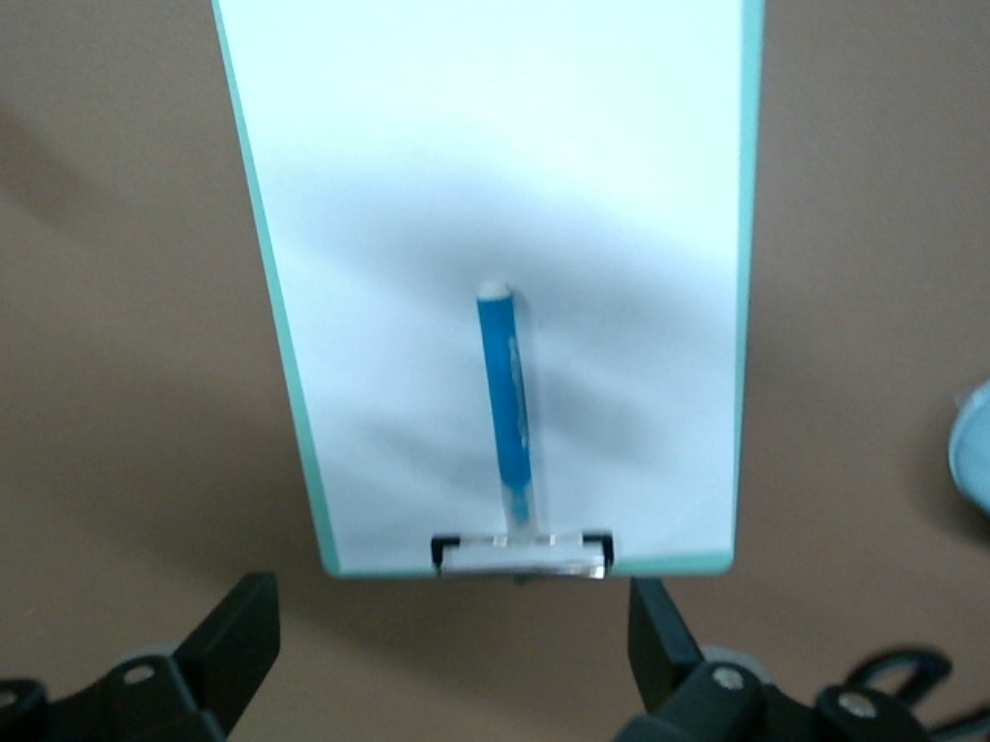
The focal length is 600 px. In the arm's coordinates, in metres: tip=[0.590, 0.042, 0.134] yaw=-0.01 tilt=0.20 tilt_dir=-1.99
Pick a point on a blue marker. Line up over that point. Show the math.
Blue marker: pixel (497, 313)
Where the gripper would land: (494, 419)
Offset right in the image ≈ 0.001 m
Offset up in the image ≈ 0.052 m
Image right, in the arm's axes = (cos(yaw), sin(yaw)) = (cos(-0.01), sin(-0.01)) = (1.000, -0.010)
Image up, in the arm's axes = (-sin(yaw), cos(yaw)) = (0.010, 1.000)
Move = offset right × image right + offset up × image up = 0.001 × (1.000, -0.010) + 0.052 × (0.010, 1.000) = (0.002, 0.052) m
New position = tip + move = (0.590, 0.042) + (0.002, 0.052) = (0.592, 0.094) m
Distance to move = √(0.002² + 0.052²) = 0.052 m
Lined up before moving (within 0.02 m)? 0.052 ≥ 0.02, so no
